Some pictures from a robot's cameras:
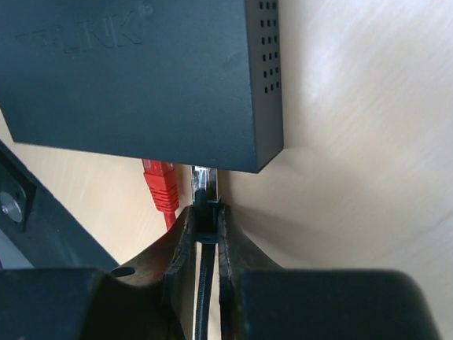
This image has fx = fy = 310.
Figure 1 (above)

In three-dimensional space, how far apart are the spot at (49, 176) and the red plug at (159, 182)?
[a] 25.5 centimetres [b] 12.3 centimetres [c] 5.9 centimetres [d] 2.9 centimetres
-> b
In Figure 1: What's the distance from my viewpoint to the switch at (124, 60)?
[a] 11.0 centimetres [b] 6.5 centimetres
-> a
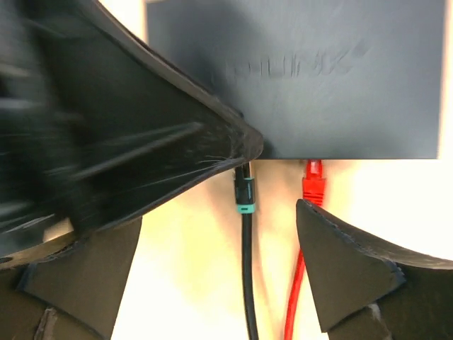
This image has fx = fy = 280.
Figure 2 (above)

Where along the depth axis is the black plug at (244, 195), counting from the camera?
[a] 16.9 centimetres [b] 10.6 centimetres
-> a
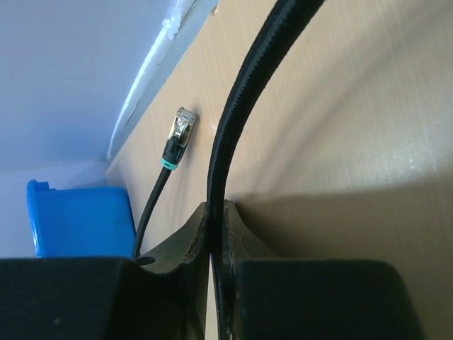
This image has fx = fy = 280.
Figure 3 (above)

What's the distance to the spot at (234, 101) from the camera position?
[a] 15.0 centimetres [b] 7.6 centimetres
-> b
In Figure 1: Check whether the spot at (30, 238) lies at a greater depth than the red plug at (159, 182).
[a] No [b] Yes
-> b
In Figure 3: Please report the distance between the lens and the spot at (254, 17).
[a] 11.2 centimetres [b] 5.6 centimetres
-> a
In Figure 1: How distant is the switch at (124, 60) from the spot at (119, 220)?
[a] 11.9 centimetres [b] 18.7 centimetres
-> a
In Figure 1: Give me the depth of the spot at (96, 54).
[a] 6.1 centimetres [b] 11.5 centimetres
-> b
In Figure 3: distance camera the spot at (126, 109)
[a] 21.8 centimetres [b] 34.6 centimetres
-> b
